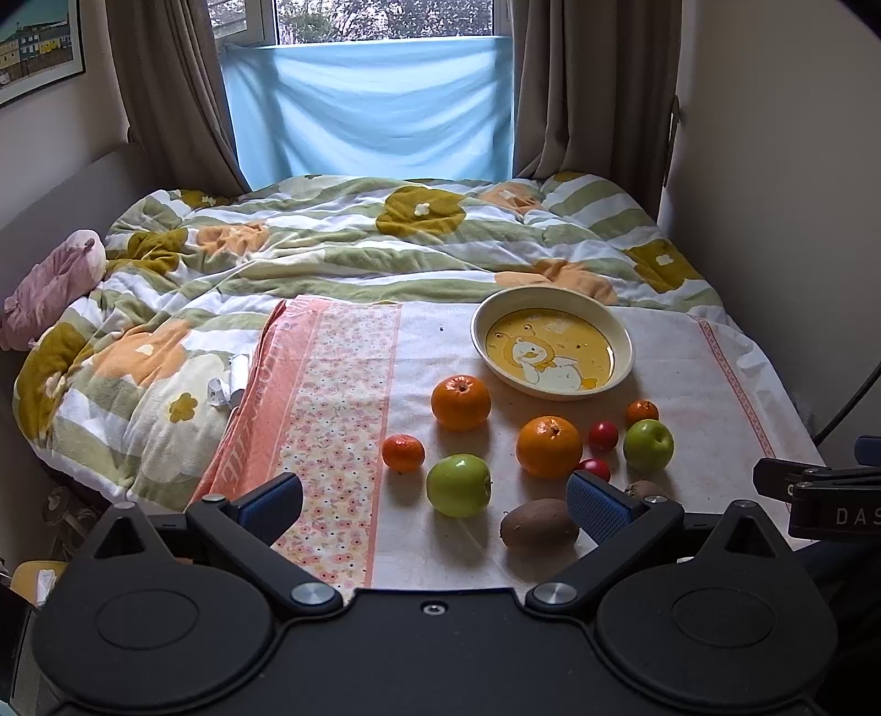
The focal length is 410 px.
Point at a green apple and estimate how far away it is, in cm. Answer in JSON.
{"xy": [457, 483], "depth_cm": 32.6}
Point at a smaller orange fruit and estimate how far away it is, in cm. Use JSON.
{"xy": [402, 451], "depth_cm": 36.4}
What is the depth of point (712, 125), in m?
0.920
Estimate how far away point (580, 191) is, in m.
1.171
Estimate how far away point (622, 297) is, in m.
0.865
